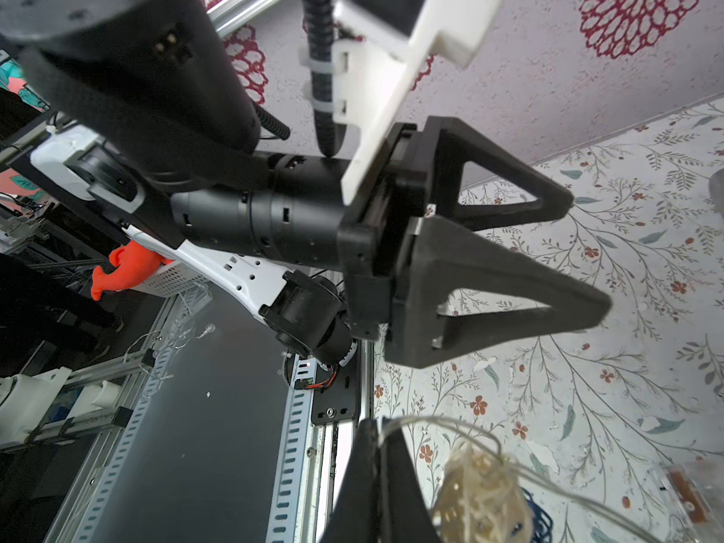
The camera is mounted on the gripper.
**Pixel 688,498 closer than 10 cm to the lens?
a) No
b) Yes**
a

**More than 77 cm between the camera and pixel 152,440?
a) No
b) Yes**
a

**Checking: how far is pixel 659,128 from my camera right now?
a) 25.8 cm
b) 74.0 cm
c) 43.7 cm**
c

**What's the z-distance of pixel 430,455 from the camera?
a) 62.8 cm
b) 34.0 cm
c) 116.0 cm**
b

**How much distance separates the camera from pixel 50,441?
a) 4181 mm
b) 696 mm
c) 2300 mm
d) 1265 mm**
b

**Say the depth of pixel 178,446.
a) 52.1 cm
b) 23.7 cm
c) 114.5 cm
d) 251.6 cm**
a

